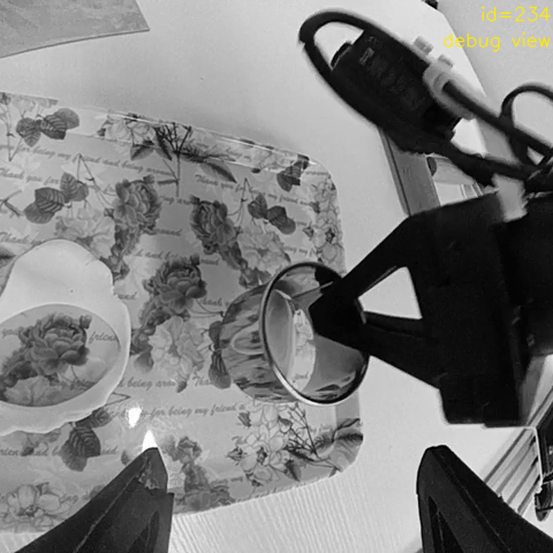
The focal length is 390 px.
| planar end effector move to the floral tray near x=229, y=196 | left by 5 cm, up by 3 cm |
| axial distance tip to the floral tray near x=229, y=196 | 17 cm |
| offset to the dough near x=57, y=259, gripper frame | left by 12 cm, up by 2 cm, forward by 9 cm |
